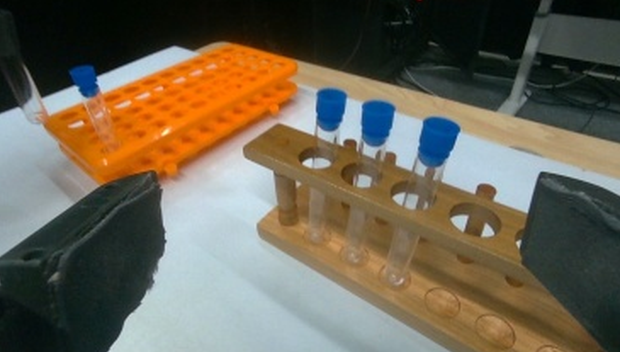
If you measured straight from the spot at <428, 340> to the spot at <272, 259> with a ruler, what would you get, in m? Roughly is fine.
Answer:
Roughly 0.11 m.
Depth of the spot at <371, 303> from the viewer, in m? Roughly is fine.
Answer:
0.23 m from the camera.
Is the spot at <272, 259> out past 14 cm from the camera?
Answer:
yes
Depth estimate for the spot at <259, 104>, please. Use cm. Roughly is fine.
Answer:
Looks like 40 cm.
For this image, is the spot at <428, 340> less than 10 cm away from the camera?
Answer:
no
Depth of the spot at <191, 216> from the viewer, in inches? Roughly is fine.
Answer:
I'd say 12 in.
